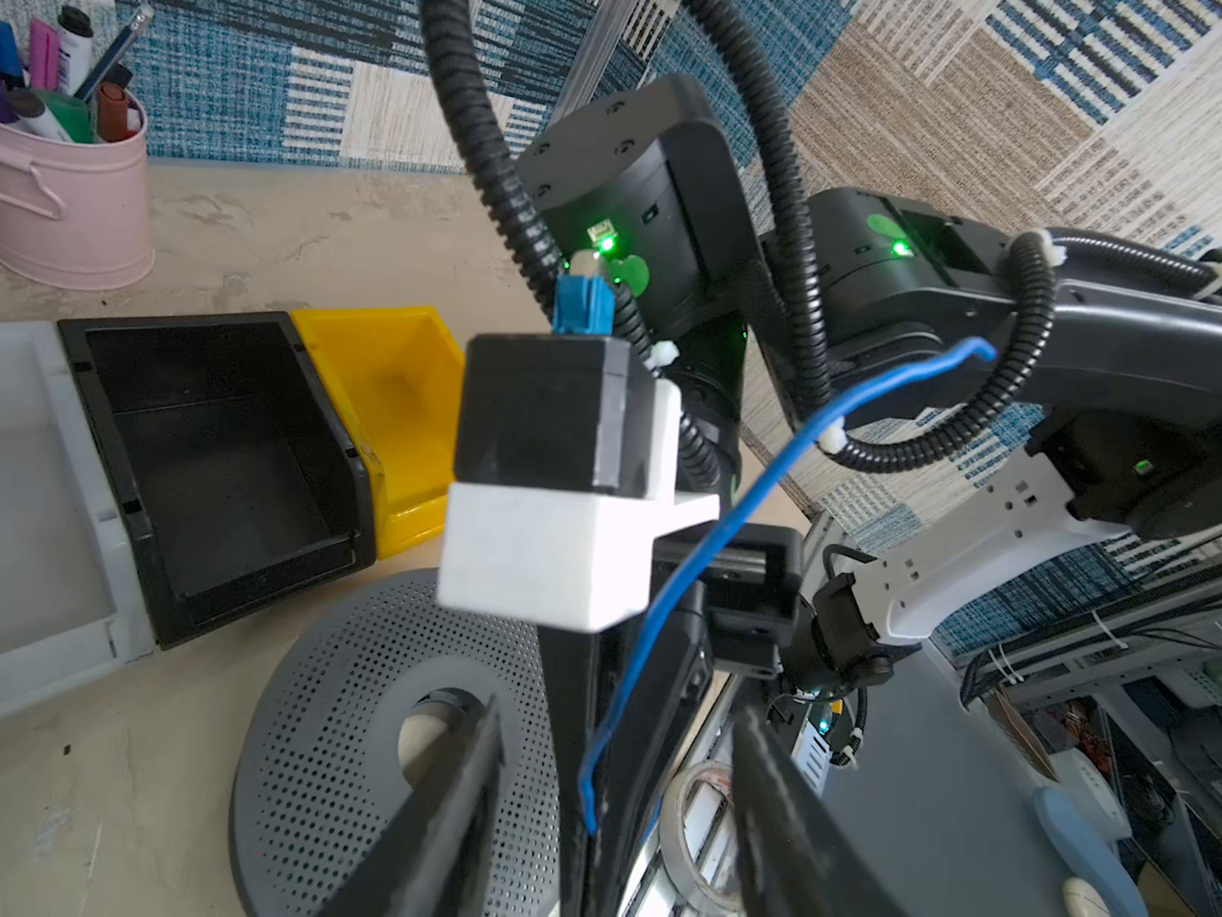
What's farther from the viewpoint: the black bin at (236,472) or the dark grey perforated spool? the black bin
